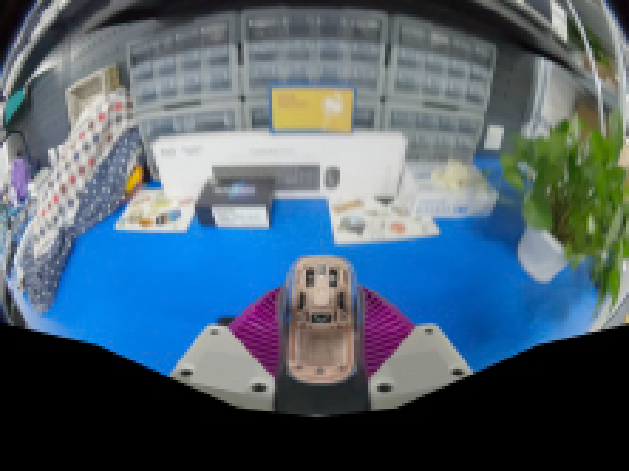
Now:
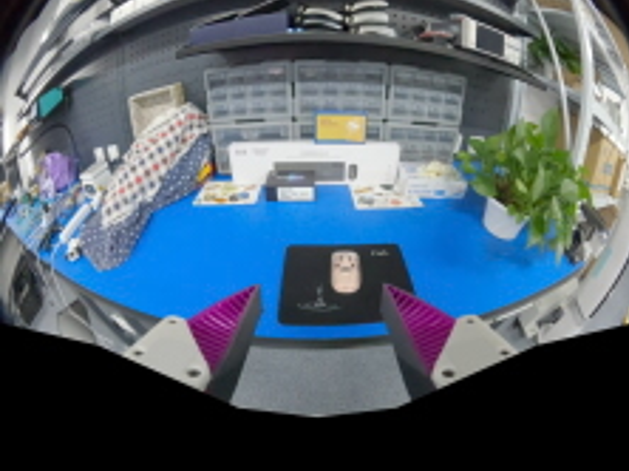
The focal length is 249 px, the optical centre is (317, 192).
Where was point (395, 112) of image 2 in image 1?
[398, 86]
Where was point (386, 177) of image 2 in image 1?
[384, 185]
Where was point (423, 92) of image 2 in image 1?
[440, 59]
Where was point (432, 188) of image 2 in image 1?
[451, 205]
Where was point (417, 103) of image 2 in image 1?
[432, 75]
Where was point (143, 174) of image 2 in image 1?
[59, 190]
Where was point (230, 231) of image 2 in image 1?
[147, 278]
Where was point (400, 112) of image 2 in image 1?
[407, 87]
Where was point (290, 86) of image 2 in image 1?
[235, 49]
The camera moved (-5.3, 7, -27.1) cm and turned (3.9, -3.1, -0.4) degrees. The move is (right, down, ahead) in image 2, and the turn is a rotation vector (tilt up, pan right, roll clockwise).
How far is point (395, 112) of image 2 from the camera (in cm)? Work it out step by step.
Same point in image 1: (398, 86)
Lens distortion: too large to triangulate
Estimated depth ≈ 74.2 cm
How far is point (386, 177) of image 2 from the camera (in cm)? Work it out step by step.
Same point in image 1: (384, 185)
Lens distortion: small
Corrected for the turn = (384, 185) rotated by (-3.9, 3.1, 0.4) degrees = (399, 203)
Disparity in y = 203 − 177 = 26 px
Pixels from centre = 203 − 192 = 11 px
Depth = (focal length × move down − pixels from centre × move ahead) / disparity = (249 × 7 − 11 × (-27.1)) / 26 = (1743 − (-298.1)) / 26 = 2041.1 / 26 = 78.5 cm
